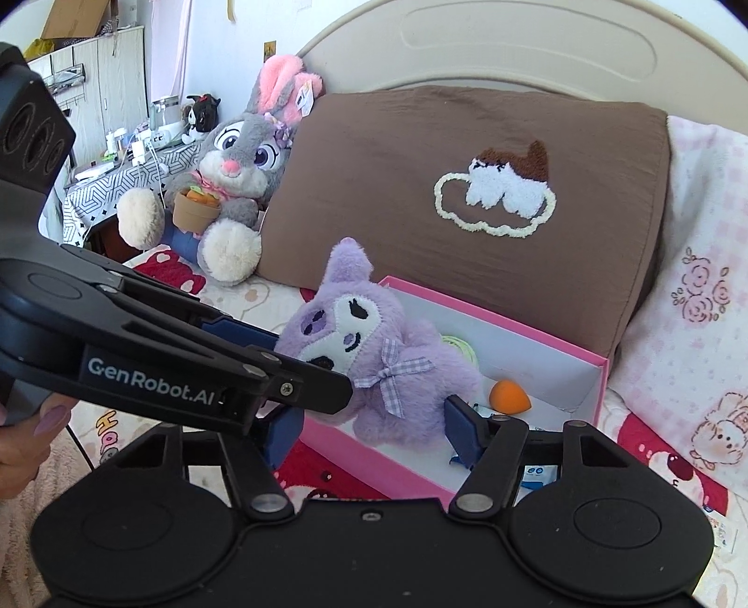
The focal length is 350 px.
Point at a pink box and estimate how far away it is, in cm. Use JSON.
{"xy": [544, 369], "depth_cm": 36.9}
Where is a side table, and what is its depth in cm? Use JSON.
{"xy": [117, 177], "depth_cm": 90.6}
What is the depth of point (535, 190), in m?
0.33
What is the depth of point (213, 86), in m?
1.12
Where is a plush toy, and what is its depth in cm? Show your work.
Location: (374, 355)
Opposite edges: (309, 302), (438, 439)
Size in the image = sqrt((438 - 309)**2 + (439 - 302)**2) = 188 px
Physical size ~ 9.3 cm
Distance from the camera = focal length * physical size / size in the image = 350 * 9.3 / 188 = 17.3 cm
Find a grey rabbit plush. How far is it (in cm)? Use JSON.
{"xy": [224, 177], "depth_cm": 58.1}
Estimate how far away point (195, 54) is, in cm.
112.3
